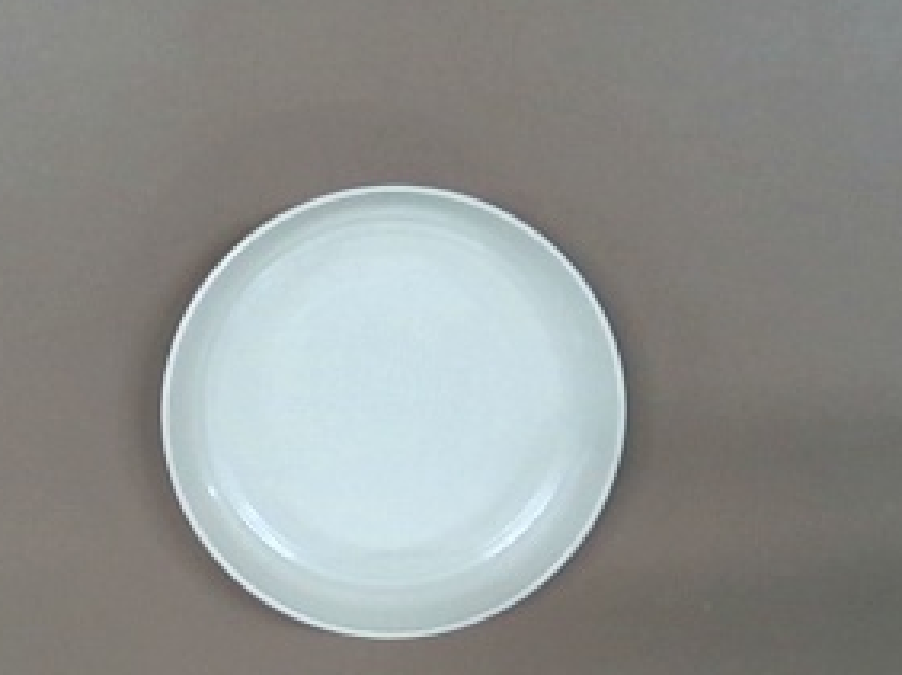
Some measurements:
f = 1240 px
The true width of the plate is 198 mm.
